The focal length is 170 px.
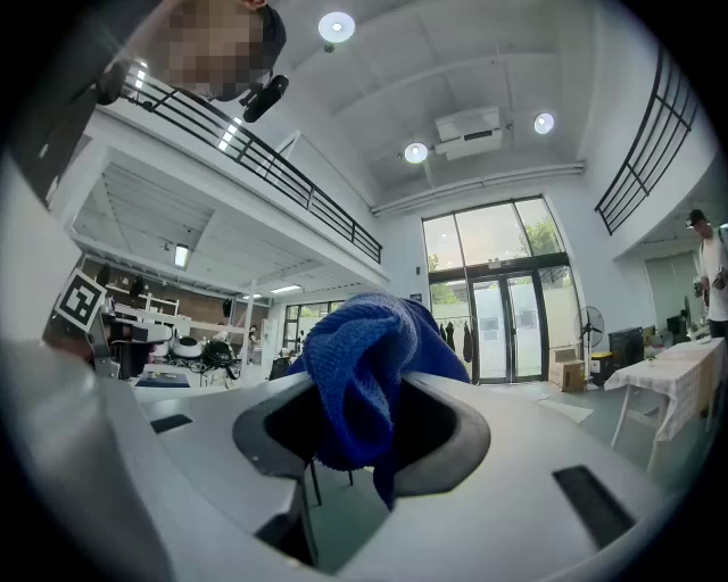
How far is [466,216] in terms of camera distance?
13.219 ft

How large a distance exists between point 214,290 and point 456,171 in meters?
5.98

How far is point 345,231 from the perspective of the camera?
11.665 feet

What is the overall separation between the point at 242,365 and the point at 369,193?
479.2cm

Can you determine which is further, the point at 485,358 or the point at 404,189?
the point at 404,189

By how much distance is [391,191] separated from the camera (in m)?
5.06

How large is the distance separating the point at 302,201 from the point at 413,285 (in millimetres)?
3072

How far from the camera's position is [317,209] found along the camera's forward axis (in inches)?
111.13

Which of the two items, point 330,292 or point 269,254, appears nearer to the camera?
point 269,254

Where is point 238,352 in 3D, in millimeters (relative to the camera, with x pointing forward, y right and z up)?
(3733, -3254, -1725)

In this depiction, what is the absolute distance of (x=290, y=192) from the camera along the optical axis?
2.43 metres

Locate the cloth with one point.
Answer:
[364, 365]

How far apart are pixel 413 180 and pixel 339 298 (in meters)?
4.37

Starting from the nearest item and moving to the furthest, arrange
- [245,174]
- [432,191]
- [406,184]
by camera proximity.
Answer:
[245,174] → [432,191] → [406,184]

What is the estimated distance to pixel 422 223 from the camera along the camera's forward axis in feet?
15.02

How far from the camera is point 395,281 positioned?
441.7cm

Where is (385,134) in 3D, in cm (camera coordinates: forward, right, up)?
(341.3, 54.2, 378.6)

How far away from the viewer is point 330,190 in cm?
342.1
